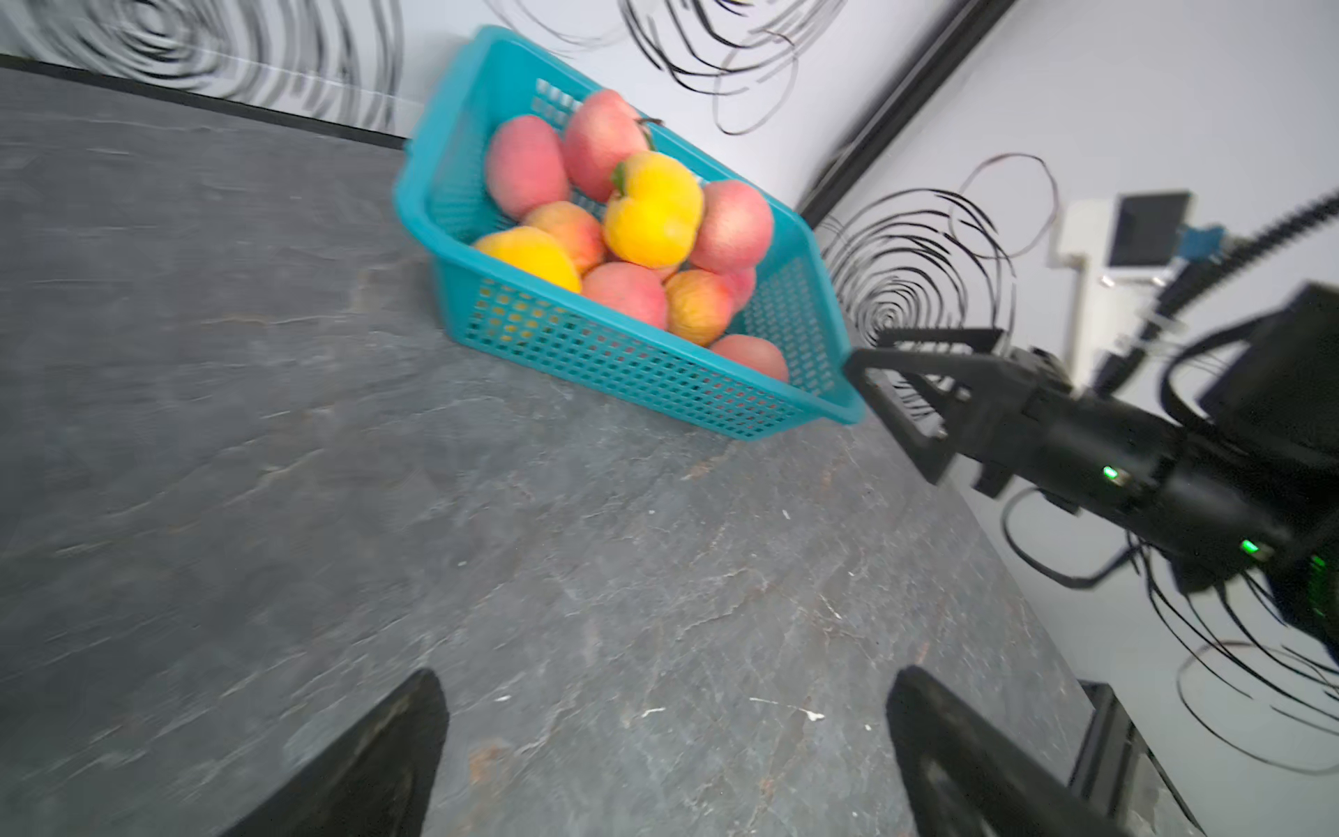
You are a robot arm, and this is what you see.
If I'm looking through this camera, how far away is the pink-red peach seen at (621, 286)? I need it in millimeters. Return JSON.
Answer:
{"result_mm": 352}
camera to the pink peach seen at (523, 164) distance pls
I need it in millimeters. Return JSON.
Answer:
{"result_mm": 372}
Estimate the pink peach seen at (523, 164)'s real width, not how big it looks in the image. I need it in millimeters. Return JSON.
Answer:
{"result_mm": 63}
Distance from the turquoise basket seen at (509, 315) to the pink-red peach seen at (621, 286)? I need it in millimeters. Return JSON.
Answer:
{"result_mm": 92}
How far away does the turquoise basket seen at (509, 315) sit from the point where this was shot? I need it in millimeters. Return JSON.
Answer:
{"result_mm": 297}
